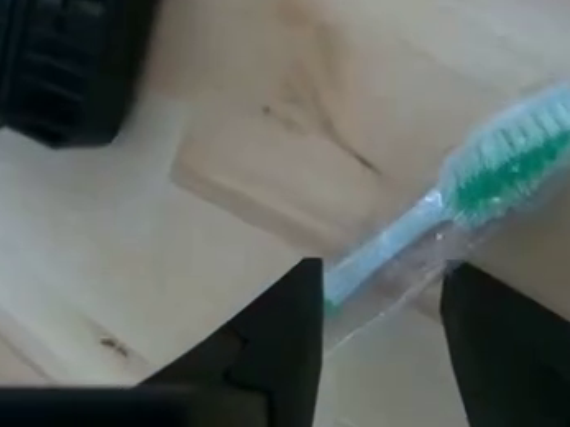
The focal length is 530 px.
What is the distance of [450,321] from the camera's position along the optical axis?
9.7 centimetres

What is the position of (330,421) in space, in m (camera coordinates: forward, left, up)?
(0.126, -0.011, -0.048)

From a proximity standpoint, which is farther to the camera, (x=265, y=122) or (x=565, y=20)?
(x=265, y=122)

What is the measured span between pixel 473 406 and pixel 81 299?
123mm

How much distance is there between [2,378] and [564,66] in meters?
0.193

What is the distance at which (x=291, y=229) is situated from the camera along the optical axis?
0.130m

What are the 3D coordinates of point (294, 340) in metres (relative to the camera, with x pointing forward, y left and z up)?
(0.072, -0.001, -0.017)

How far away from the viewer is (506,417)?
0.074 metres

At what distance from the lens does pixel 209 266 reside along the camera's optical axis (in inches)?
5.62

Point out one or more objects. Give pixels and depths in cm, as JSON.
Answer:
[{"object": "green-bristled toothbrush", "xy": [465, 204], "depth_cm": 10.4}]

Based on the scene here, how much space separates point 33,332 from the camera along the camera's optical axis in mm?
180

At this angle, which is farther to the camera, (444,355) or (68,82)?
(68,82)

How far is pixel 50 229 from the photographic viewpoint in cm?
17.4

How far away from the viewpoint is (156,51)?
14.8cm

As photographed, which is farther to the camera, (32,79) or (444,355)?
(32,79)

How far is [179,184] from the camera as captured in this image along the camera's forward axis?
146mm

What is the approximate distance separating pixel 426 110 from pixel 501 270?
3.6cm

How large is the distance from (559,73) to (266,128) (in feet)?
0.219
